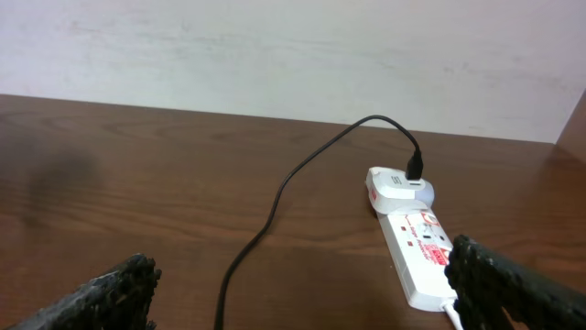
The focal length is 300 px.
In the gripper's forward direction, the gap from the tips to the socket measures 173 mm.
From the hand's current position, the socket is to the right.
